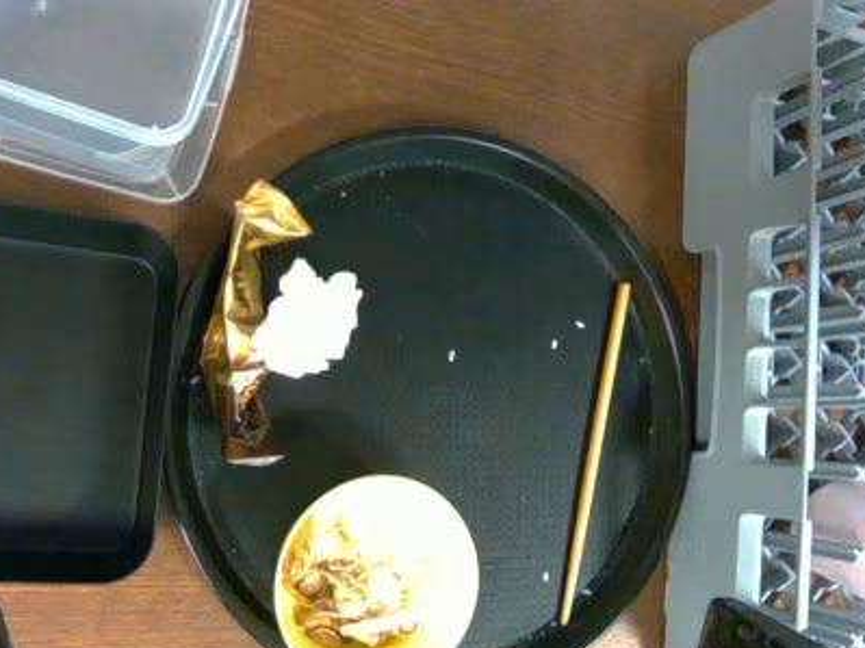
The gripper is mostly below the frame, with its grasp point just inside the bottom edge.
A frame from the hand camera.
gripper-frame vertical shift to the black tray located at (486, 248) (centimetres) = 4.9 down
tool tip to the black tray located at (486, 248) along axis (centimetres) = 39.8
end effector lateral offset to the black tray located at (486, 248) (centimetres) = 8.4 right
